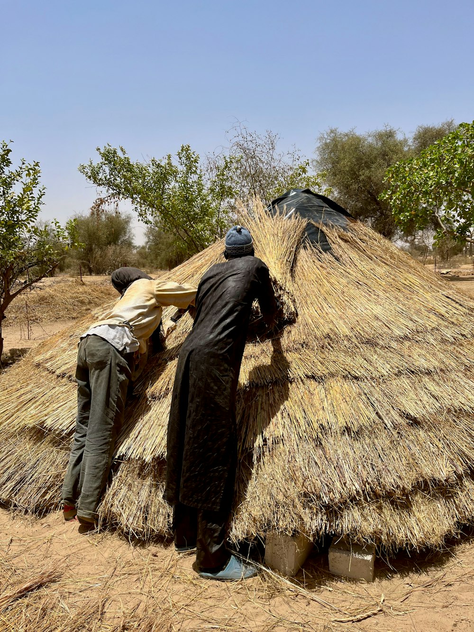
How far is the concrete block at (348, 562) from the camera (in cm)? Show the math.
Edges: (328, 560), (374, 560)
Actual span: about 26.9 cm
Apparent span = 374 - 328 = 46 px
Focal length: about 430 px
Depth = focal length * actual span / apparent span = 430 * 26.9 / 46 = 251.5 cm
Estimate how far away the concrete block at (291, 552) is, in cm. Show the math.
Edges: (264, 546), (313, 546)
Actual span: about 28.2 cm
Apparent span = 313 - 264 = 49 px
Depth = focal length * actual span / apparent span = 430 * 28.2 / 49 = 247.5 cm
